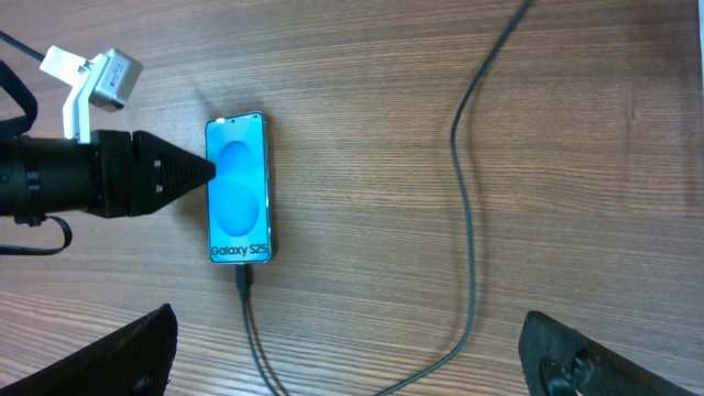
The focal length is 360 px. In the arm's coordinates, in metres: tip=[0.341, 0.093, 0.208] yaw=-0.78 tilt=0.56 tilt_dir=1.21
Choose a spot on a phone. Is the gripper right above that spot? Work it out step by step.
Phone: at (235, 135)
Going straight down, the gripper lands at: (413, 258)
Error right in the picture: about -0.173 m
Error up in the picture: about 0.115 m
Picture right, in the arm's axes = (cos(yaw), sin(yaw)) = (cos(-0.78), sin(-0.78)) = (0.711, -0.703)
Picture up, in the arm's axes = (-sin(yaw), cos(yaw)) = (0.703, 0.711)
Move = error right * picture right + error up * picture up = -0.173 * (0.711, -0.703) + 0.115 * (0.703, 0.711) = (-0.042, 0.203) m
Goal = tip + move = (0.341, 0.093) + (-0.042, 0.203) = (0.299, 0.296) m
Length of the move = sqrt((-0.042)^2 + 0.203^2) = 0.207 m
Lined up (within 0.02 m)? 0.207 >= 0.02, so no
